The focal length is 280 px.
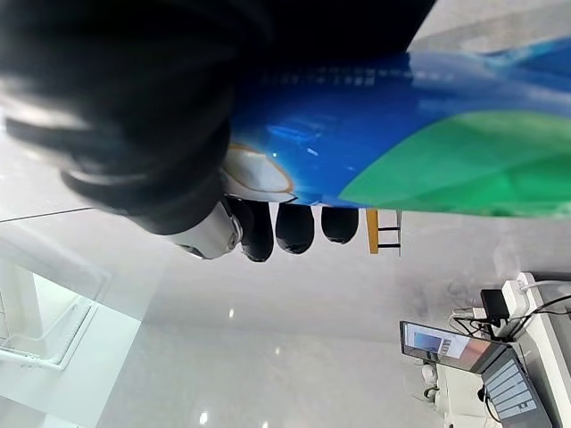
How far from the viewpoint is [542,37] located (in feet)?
0.994

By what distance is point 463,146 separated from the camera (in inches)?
2.69

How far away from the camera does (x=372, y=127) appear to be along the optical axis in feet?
0.222

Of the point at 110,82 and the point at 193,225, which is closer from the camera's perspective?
the point at 110,82

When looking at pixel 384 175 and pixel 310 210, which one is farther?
pixel 310 210

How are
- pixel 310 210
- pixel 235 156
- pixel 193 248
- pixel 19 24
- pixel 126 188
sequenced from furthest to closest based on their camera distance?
pixel 310 210 → pixel 193 248 → pixel 235 156 → pixel 126 188 → pixel 19 24

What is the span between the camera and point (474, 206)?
82mm

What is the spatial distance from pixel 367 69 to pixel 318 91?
0.012 metres

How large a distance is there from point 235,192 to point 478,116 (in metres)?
0.071

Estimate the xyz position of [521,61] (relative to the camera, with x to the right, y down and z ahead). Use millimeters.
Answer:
(57, -38, 63)

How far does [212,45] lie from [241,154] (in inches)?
1.26

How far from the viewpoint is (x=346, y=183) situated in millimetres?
80

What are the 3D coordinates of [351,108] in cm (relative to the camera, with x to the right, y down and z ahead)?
(1.9, -2.8, 6.6)

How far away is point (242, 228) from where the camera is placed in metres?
0.122

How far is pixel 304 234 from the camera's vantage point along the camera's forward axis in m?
0.130

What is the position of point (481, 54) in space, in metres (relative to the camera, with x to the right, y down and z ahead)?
(0.050, -0.041, 0.067)

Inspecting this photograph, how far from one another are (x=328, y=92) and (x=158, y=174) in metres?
0.043

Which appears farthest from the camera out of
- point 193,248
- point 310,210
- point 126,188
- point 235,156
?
point 310,210

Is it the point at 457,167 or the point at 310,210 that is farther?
the point at 310,210

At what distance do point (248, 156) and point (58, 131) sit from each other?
4.4 cm

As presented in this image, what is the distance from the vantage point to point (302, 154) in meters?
0.076

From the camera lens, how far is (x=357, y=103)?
66 mm
